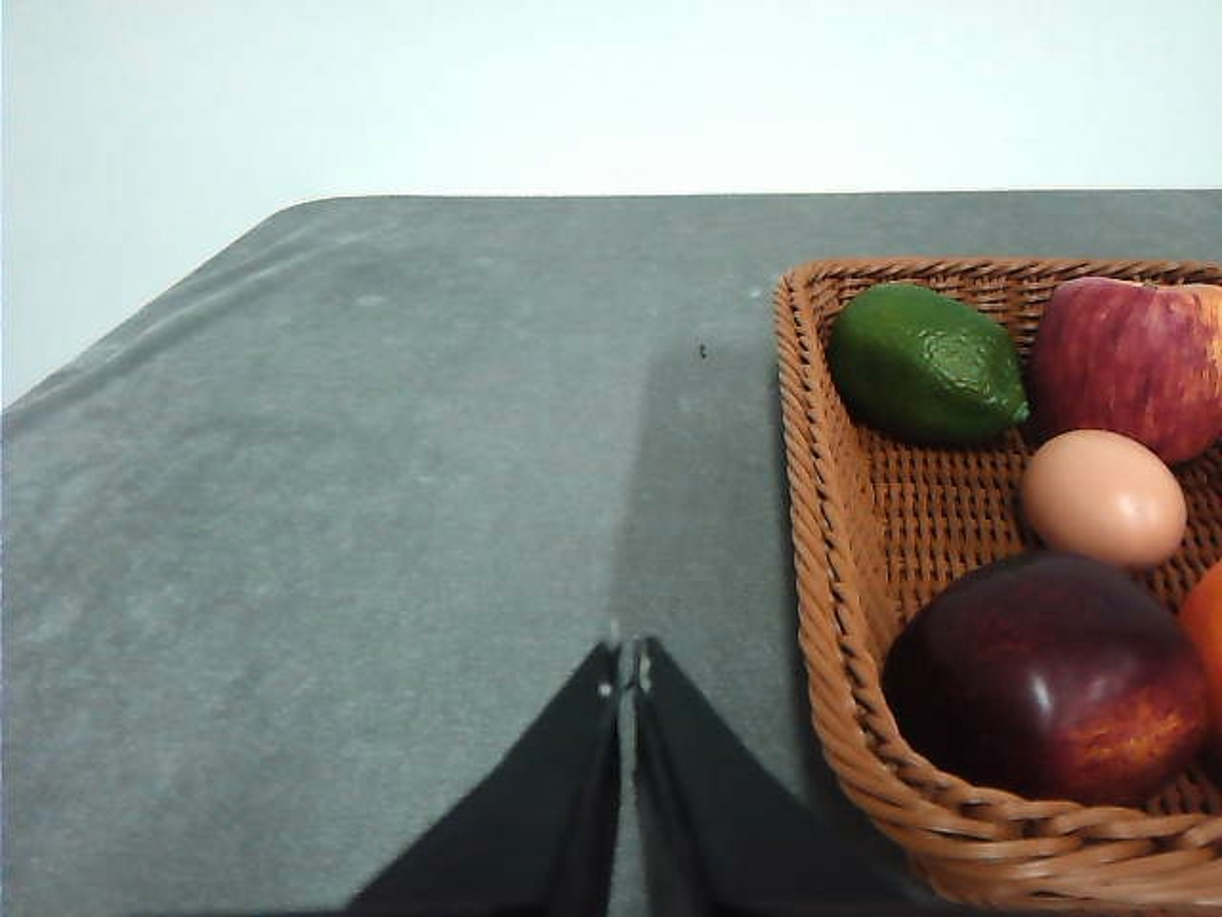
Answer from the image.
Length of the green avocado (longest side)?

8.2cm.

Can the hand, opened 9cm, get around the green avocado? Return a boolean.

True

